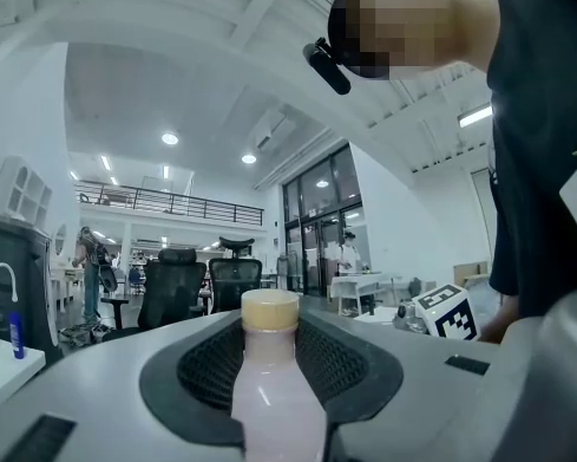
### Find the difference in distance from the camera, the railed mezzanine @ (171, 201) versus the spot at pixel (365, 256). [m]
About 1.09 m further away.

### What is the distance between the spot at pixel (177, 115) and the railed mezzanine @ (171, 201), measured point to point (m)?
About 3.02 m apart.

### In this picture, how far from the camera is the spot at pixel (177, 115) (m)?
Looks like 4.39 m.

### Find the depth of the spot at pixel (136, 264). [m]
It's 4.61 m away.

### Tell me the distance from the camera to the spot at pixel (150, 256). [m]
About 5.18 m from the camera.

